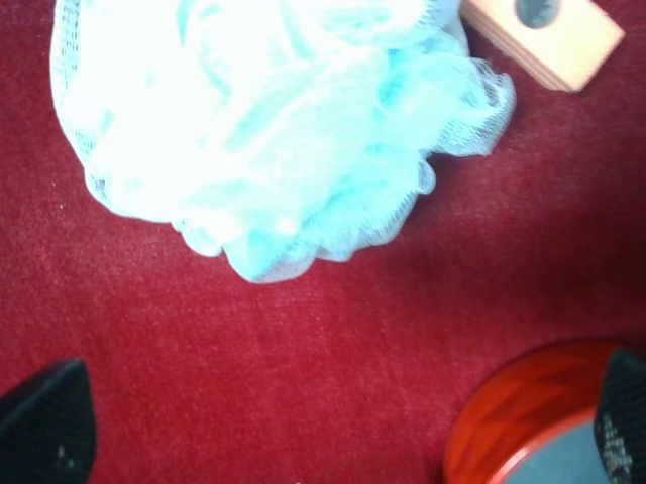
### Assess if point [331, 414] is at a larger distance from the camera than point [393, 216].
yes

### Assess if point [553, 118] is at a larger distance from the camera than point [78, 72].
yes

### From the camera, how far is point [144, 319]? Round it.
roughly 0.30m

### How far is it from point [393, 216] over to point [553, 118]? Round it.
roughly 0.11m

